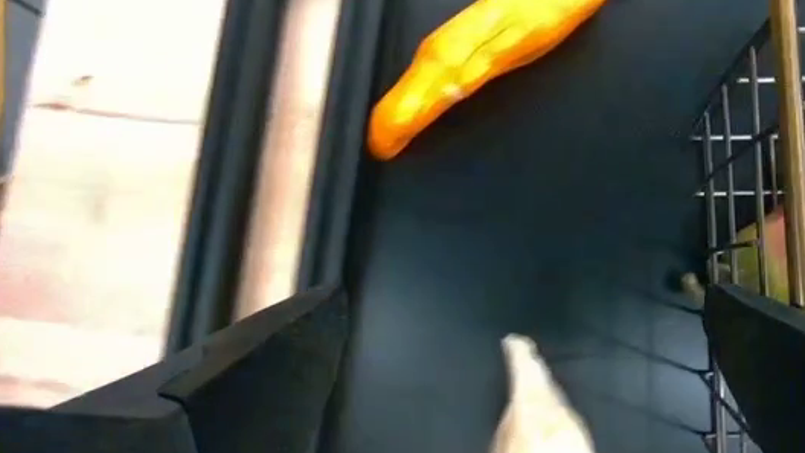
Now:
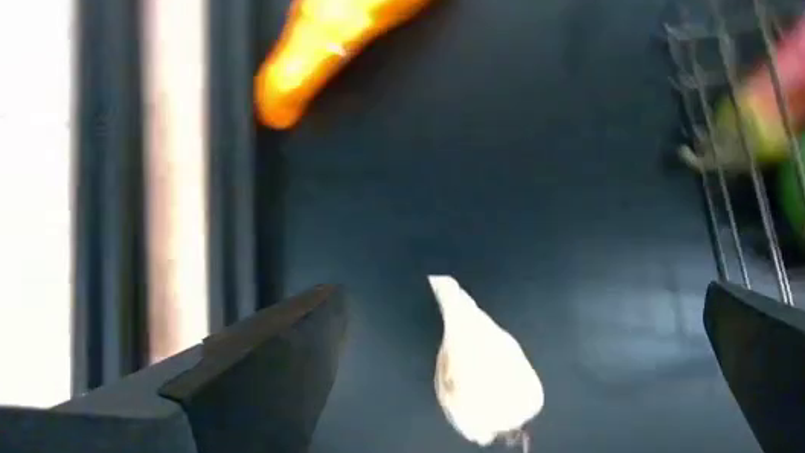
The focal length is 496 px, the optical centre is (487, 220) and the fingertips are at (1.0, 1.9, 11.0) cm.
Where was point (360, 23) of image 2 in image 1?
[479, 68]
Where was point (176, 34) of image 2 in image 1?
[308, 50]
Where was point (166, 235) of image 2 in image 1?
[265, 243]
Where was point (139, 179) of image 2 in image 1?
[250, 185]
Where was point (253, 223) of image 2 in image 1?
[345, 242]
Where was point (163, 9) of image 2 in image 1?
[303, 23]
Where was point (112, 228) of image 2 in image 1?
[218, 228]
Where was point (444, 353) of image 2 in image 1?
[508, 422]
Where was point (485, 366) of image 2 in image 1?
[548, 451]
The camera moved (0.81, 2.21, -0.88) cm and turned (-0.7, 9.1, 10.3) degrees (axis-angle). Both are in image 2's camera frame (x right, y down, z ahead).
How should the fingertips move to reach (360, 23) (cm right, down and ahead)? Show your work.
Same point in image 1: (479, 68)
Lens distortion: small
With the camera's turn undone = (479, 68) rotated by (0.7, -9.1, -10.3) degrees = (371, 69)
Disparity in y = 69 − 23 = 46 px
Pixels from centre = 69 − 220 = -151 px
Depth = (focal length × move down − pixels from centre × move ahead) / disparity = (496 × 2.21 − (-151) × (-0.88)) / 46 = (1096.16 − 132.88) / 46 = 963.28 / 46 = 20.9 cm
Right of the camera = (x − centre x) × depth / focal length = (360 − 487) × 20.9 / 496 = -5.4 cm
Down from the camera = (y − centre y) × depth / focal length = (23 − 220) × 20.9 / 496 = -8.3 cm
Offset = (right, down, depth) − fingertips = (-5.4, -8.3, 20.9) − (1.0, 1.9, 11.0) = (-6.4, -10.2, 9.9) cm
Would the fingertips close on that exact spot? no
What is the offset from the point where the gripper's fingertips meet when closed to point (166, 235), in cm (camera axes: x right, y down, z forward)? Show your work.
Same point in image 1: (265, 243)
Lens distortion: small
With the camera's turn undone = (265, 243) rotated by (0.7, -9.1, -10.3) degrees = (171, 289)
Disparity in y = 289 − 235 = 54 px
Pixels from centre = 289 − 220 = 69 px
Depth = (focal length × move down − pixels from centre × move ahead) / disparity = (496 × 2.21 − 69 × (-0.88)) / 54 = (1096.16 − (-60.72)) / 54 = 1156.88 / 54 = 21.4 cm
Right of the camera ≈ -14.0 cm
Down from the camera ≈ 0.6 cm
Offset = (right, down, depth) − fingertips = (-14.0, 0.6, 21.4) − (1.0, 1.9, 11.0) = (-15.0, -1.3, 10.4) cm
Would the fingertips close on that exact spot? no
